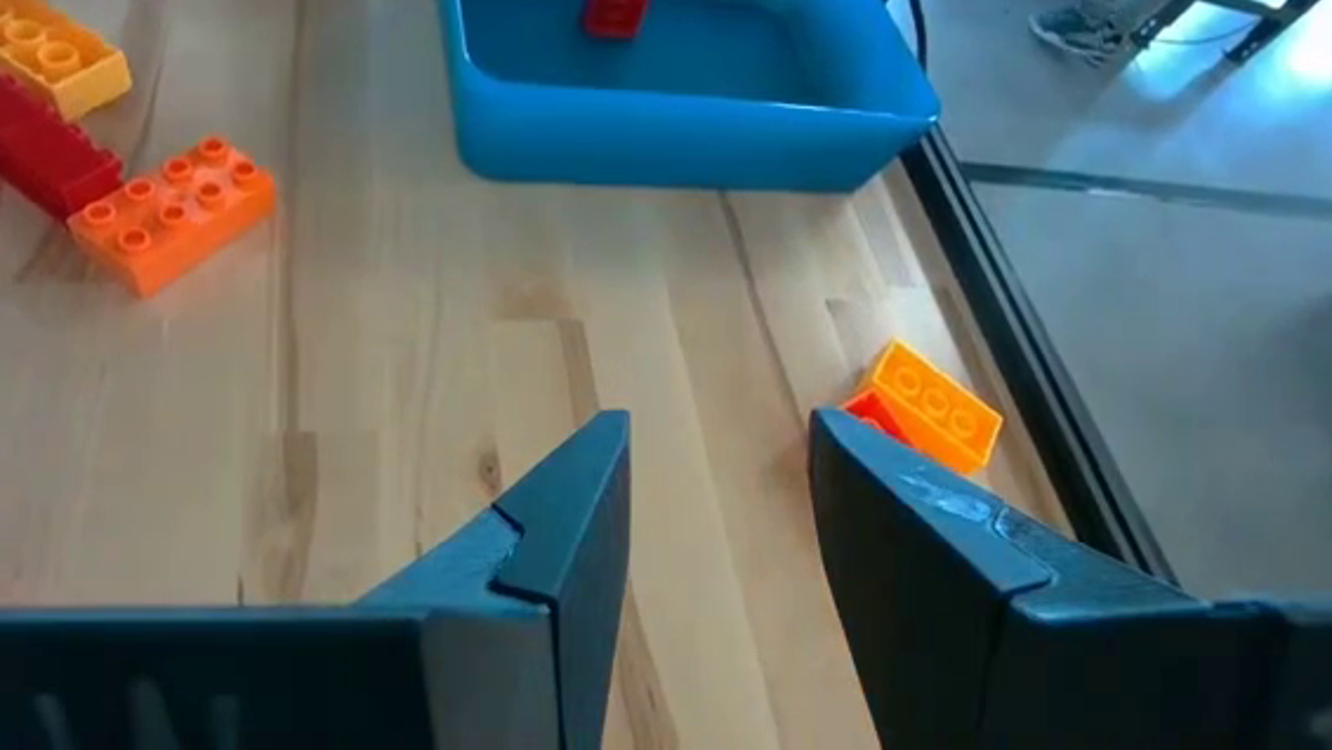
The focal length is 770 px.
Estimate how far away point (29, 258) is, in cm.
27.8
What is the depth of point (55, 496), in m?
0.242
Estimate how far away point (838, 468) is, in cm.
9.9
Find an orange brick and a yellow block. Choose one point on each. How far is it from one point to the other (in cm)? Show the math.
Orange brick: at (154, 229), depth ≈ 27.9 cm
Yellow block: at (43, 50), depth ≈ 29.8 cm
Difference in the image plane ≈ 9.2 cm
Depth difference = 29.8 - 27.9 = 1.9 cm
Total distance = √(difference in the image plane² + depth difference²) = √(9.2² + 1.9²) = 9.4 cm
